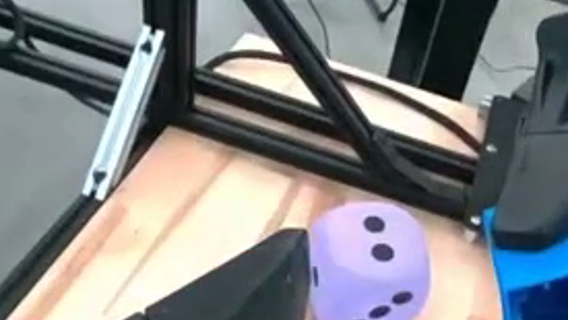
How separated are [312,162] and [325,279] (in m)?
0.166

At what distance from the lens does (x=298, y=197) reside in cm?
60.9

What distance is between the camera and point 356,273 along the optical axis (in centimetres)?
46.8

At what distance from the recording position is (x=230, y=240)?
22.39 inches

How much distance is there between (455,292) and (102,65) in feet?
1.276

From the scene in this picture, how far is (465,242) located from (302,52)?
221 mm

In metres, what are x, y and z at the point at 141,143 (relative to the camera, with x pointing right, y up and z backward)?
(-0.122, 0.015, -0.636)

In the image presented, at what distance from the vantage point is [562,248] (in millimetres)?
128

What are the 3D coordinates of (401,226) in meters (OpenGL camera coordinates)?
(0.087, -0.049, -0.493)

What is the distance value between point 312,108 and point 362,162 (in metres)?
0.074

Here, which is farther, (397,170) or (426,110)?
(426,110)

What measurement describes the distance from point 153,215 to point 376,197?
7.55 inches

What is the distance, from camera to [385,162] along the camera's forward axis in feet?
2.006

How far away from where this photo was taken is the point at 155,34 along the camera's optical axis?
1.907 feet

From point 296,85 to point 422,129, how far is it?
135 mm

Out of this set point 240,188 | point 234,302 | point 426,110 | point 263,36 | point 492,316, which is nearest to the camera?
point 234,302

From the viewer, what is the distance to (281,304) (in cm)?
9.4

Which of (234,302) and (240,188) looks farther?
(240,188)

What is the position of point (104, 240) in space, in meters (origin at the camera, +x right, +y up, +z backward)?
(-0.134, -0.062, -0.559)

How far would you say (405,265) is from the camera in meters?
0.469

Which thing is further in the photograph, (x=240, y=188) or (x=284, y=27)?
(x=240, y=188)

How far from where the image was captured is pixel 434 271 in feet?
1.850

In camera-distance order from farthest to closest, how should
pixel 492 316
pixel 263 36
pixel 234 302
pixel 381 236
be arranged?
pixel 263 36, pixel 492 316, pixel 381 236, pixel 234 302
